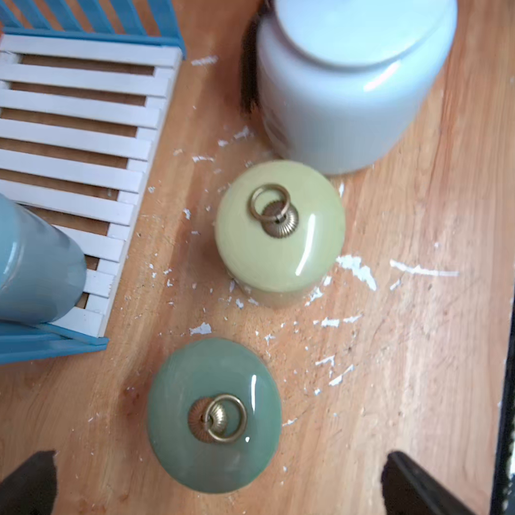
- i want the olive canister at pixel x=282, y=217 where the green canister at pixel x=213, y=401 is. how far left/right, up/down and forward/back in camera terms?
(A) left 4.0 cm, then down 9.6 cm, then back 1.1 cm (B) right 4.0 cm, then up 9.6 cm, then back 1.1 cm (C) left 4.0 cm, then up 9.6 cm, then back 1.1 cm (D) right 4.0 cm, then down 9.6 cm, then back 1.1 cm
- A
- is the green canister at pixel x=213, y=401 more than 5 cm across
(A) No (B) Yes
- B
